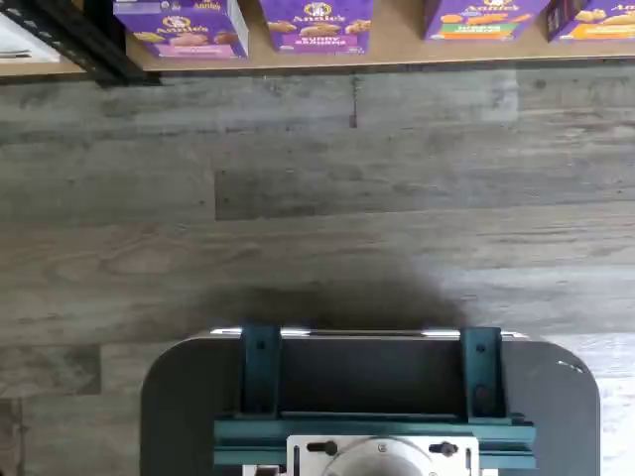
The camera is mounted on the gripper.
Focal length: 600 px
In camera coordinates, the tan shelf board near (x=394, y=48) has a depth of 92 cm.
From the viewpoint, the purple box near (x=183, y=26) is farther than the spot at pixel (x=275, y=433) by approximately 18 cm.
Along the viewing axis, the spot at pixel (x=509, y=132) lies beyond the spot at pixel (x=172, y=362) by 34 cm.
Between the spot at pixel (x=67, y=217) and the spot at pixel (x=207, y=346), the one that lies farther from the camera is the spot at pixel (x=67, y=217).
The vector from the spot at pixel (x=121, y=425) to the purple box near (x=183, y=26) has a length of 64 cm.
